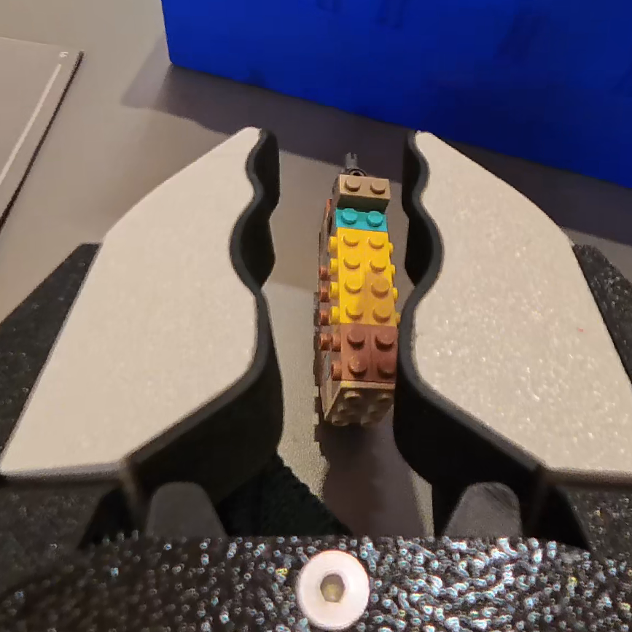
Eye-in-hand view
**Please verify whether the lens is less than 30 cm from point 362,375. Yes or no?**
Yes

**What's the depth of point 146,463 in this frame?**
About 6.8 cm

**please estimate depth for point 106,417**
About 7.2 cm

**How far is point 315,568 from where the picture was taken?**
About 5.7 cm

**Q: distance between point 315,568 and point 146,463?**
About 2.2 cm

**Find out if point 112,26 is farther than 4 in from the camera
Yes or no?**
Yes

